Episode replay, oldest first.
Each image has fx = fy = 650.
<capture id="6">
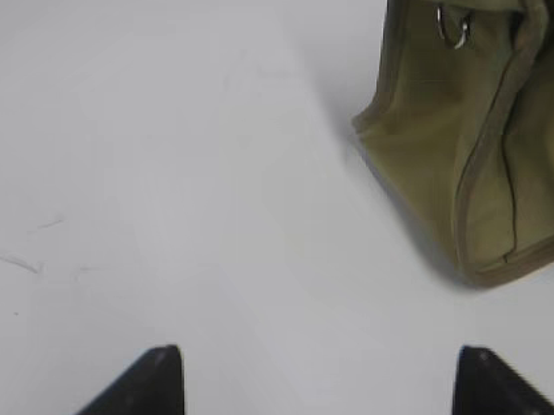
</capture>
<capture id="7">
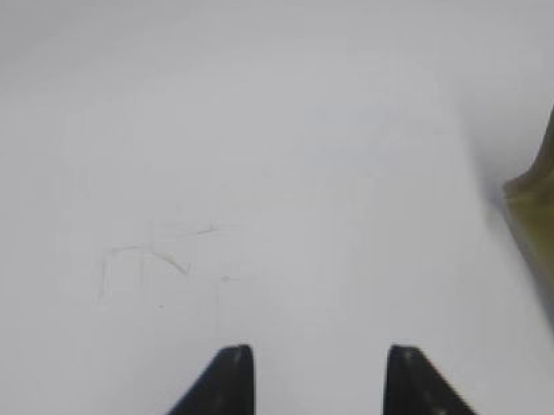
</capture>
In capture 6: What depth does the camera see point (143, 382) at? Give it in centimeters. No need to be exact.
10 centimeters

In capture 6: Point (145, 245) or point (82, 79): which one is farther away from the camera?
point (82, 79)

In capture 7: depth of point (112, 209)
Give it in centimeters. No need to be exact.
49 centimeters

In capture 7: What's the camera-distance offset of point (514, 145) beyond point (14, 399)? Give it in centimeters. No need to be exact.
12 centimeters

